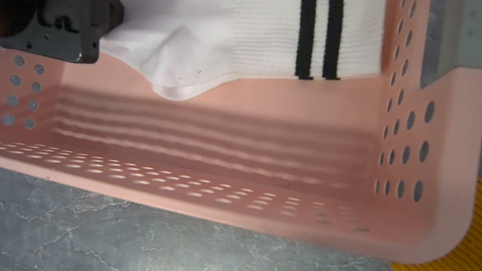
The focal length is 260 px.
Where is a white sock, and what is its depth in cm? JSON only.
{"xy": [210, 28], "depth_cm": 20.0}
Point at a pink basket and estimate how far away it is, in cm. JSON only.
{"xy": [336, 164], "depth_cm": 17.4}
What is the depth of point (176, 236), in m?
0.199
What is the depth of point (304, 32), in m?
0.181
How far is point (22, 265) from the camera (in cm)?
23.4
